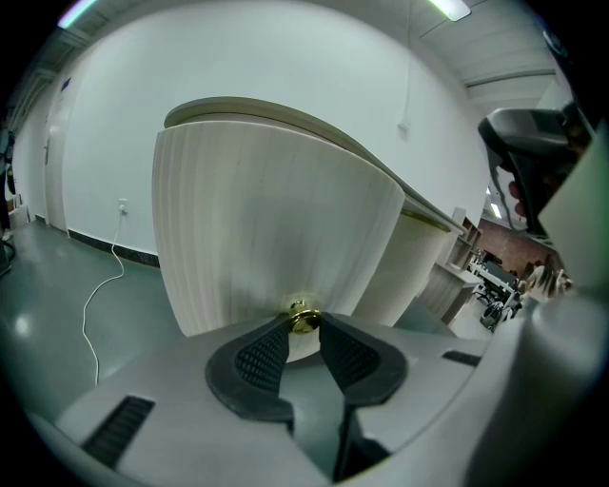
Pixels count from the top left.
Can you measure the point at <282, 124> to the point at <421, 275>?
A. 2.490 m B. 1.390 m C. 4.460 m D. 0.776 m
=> D. 0.776 m
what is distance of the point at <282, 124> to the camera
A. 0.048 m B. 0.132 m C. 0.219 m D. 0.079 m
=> B. 0.132 m
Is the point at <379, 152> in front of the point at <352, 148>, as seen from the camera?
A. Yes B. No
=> B. No
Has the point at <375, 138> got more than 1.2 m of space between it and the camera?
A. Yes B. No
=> B. No
